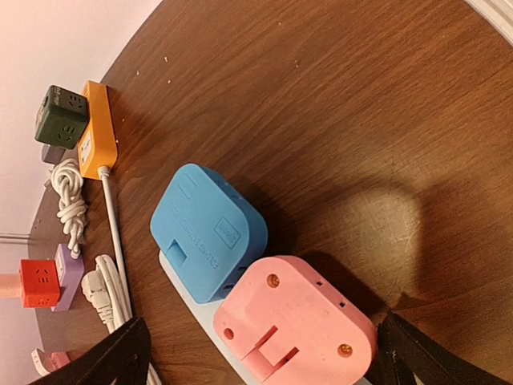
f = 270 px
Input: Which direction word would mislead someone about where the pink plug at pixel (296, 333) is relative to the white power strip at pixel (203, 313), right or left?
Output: left
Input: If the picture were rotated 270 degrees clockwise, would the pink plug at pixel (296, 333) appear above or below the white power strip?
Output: above
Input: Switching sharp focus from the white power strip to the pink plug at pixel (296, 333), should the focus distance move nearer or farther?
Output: nearer
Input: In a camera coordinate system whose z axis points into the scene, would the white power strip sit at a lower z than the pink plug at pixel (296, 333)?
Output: no
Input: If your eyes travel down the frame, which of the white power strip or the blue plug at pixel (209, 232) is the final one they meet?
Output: the white power strip
